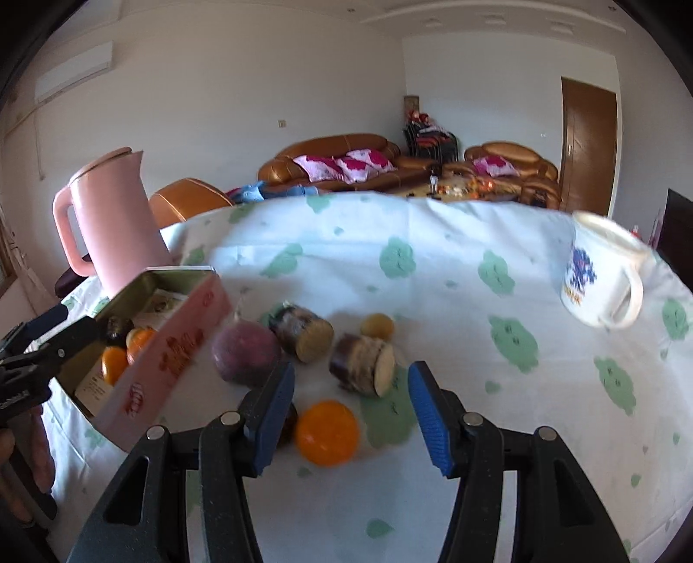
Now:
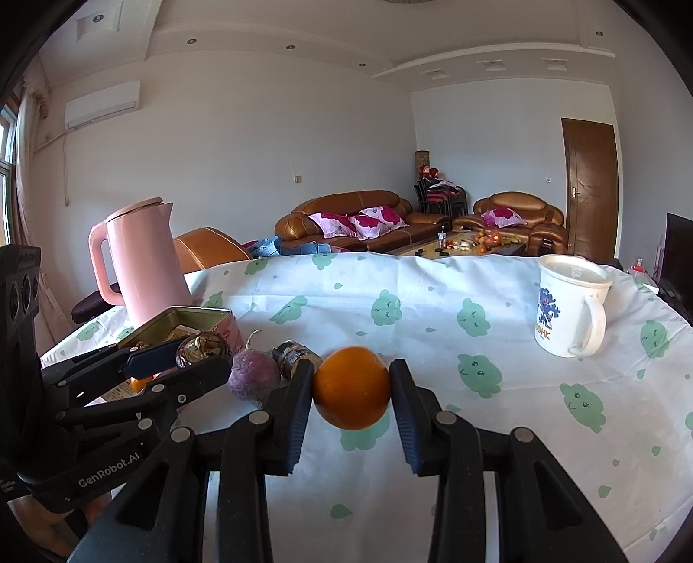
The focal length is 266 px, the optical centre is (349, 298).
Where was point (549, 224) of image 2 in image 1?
[543, 177]
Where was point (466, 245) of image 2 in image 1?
[458, 191]
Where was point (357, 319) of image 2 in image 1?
[364, 271]
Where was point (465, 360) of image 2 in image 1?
[497, 324]
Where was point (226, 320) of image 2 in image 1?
[209, 280]
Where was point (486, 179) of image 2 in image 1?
[479, 128]
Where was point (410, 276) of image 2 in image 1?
[423, 221]
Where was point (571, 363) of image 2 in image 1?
[600, 334]
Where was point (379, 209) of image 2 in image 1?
[367, 152]
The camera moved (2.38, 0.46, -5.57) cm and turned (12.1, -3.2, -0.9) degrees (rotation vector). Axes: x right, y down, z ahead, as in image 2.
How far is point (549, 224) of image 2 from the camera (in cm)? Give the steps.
Same point in image 1: (543, 177)
Lens distortion: too large to triangulate
Depth by eye ≈ 258.0 cm
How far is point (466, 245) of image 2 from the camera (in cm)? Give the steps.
Same point in image 1: (458, 191)
Lens distortion: too large to triangulate
Depth by eye ≈ 180.8 cm
